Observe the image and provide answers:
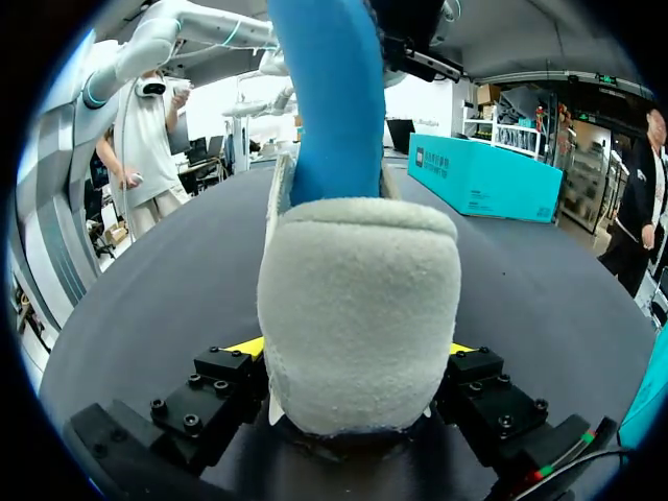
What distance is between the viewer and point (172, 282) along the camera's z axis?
7.70 inches

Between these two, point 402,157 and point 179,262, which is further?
point 402,157

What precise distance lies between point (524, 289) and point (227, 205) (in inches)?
21.50

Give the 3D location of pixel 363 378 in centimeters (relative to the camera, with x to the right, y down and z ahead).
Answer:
(0.4, 3.4, 5.6)

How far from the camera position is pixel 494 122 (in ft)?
8.756

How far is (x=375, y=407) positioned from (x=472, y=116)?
17.584 ft

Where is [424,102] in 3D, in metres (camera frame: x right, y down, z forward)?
(1.501, -3.138, 3.471)

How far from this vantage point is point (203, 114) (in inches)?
111.02

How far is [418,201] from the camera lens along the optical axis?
41.9 centimetres

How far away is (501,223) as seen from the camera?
1.140ft

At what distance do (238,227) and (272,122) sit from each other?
4.229m

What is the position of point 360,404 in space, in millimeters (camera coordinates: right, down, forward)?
(3, 45, 56)

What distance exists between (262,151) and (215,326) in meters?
4.383

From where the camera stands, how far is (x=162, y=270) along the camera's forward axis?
21.2 centimetres

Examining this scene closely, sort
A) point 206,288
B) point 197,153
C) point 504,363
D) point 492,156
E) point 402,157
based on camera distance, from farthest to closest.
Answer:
point 197,153 > point 402,157 > point 492,156 > point 206,288 > point 504,363

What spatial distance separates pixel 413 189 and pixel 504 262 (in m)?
0.322

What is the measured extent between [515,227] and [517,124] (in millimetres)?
3476

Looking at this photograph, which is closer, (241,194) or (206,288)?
(206,288)

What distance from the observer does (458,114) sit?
358.3 centimetres

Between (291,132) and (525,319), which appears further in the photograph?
(291,132)

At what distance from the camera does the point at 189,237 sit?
292mm

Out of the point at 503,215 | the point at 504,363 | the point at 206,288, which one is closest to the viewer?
the point at 504,363

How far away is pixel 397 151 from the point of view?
138.2 centimetres
